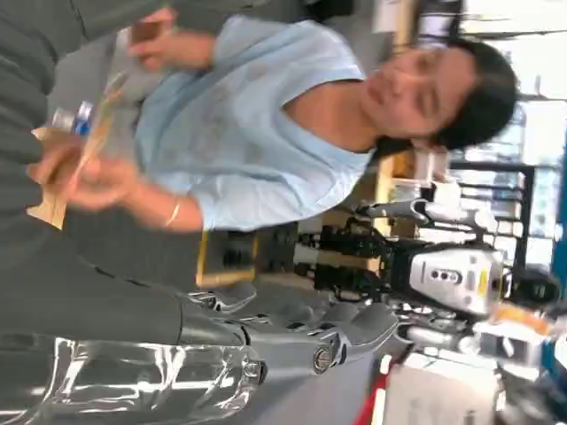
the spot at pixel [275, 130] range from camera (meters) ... 0.776
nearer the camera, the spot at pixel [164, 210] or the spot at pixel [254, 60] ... spot at pixel [164, 210]
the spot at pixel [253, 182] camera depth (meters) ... 0.770
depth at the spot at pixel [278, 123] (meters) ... 0.775
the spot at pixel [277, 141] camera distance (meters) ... 0.773
